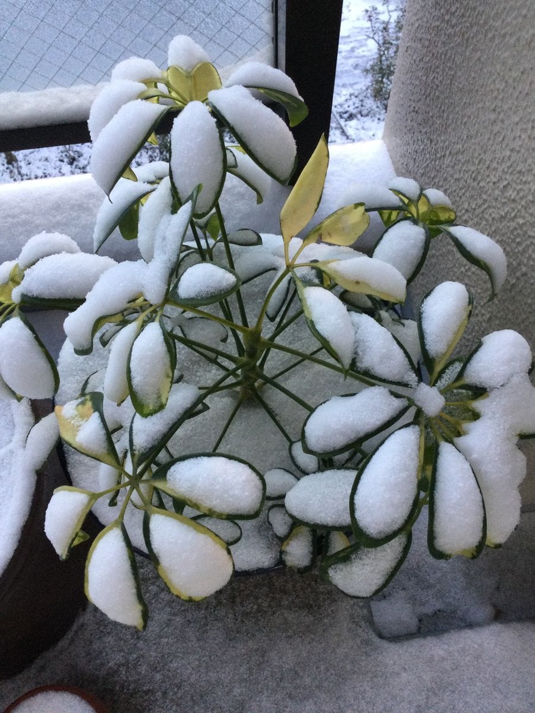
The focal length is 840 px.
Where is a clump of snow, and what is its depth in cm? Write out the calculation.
Location: (197, 155)
Edges: (192, 101), (203, 214)
Span in pixels = sqrt((203 - 192)^2 + (214 - 101)^2) = 114 px
Actual span: about 8.9 cm
Depth = focal length * actual span / span in pixels = 840 * 8.9 / 114 = 65.6 cm
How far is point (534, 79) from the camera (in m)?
0.826
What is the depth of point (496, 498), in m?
0.698
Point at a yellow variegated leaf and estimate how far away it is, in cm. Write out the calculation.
Location: (304, 192)
Edges: (285, 241), (324, 136)
Span in pixels = sqrt((324 - 285)^2 + (241 - 136)^2) = 112 px
Actual span: about 9.1 cm
Depth = focal length * actual span / span in pixels = 840 * 9.1 / 112 = 68.2 cm
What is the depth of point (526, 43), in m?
0.835
